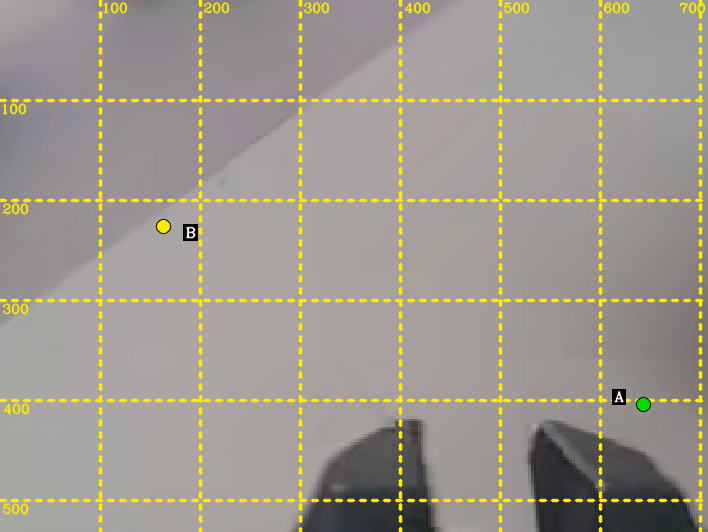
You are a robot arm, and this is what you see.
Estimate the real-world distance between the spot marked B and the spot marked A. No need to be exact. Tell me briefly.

roughly 7 inches

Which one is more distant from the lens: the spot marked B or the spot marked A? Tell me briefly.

The spot marked B is the more distant one.

